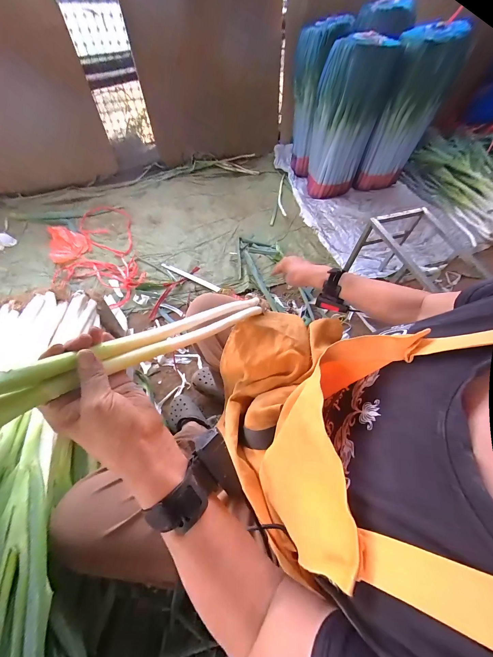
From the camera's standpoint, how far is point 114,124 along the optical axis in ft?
5.291

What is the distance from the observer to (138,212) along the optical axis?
1457 mm

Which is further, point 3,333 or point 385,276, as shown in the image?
point 385,276

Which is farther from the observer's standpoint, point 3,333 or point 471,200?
point 471,200

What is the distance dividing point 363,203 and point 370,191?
0.119 metres

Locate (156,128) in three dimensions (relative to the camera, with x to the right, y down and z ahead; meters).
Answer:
(-0.611, -1.352, 1.751)

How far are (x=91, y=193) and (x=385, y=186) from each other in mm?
1848

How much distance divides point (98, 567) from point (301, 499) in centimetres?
30.7

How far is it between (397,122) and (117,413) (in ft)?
5.529

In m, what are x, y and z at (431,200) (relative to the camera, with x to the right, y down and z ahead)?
(1.085, -0.752, 1.514)

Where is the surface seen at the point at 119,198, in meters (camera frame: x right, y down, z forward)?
(-0.762, -0.783, 1.551)

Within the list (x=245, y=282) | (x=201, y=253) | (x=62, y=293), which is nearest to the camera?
(x=62, y=293)

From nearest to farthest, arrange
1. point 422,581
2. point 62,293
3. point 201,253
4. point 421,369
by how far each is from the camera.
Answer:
point 422,581, point 421,369, point 62,293, point 201,253

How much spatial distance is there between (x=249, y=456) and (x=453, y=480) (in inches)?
12.51

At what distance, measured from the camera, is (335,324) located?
524 millimetres

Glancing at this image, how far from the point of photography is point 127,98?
1533mm

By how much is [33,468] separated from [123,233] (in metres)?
1.296

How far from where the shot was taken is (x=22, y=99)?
1.296 m

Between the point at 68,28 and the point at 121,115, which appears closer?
the point at 68,28

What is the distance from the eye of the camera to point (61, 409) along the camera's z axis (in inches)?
9.04

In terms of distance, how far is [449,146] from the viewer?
168.7 centimetres

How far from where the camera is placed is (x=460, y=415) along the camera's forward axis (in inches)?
6.40

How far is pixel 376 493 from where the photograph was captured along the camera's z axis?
0.173 meters
